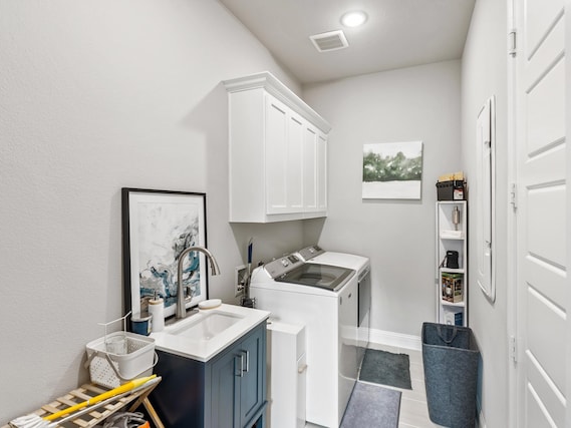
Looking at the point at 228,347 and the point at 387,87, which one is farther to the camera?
the point at 387,87

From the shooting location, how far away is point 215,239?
6.70 feet

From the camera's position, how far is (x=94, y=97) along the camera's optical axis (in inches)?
51.6

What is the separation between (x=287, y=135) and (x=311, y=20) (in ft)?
2.92

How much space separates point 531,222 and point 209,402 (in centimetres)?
146

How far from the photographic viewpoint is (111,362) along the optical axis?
45.9 inches

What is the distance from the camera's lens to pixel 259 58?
2581 mm

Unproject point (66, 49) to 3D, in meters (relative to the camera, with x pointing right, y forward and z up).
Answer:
(-0.87, 1.21, 0.66)

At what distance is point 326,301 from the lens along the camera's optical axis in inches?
76.3

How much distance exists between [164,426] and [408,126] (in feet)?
10.2

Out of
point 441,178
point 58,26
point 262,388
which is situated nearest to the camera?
point 58,26

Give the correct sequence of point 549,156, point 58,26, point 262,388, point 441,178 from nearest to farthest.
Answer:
point 549,156 < point 58,26 < point 262,388 < point 441,178

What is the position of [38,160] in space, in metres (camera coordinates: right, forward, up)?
(-0.91, 1.13, 0.20)

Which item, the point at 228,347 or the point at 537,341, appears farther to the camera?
the point at 228,347

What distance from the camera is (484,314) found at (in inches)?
67.9

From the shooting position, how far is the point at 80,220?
4.13ft

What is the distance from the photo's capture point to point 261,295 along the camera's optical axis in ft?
7.11

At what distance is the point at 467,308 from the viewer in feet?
7.98

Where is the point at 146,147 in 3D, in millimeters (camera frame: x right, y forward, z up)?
(-716, 1546, 342)

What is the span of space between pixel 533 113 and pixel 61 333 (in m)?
1.95

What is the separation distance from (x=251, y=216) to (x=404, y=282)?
1902mm

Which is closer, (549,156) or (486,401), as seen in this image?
(549,156)

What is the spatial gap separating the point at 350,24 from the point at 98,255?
235 cm
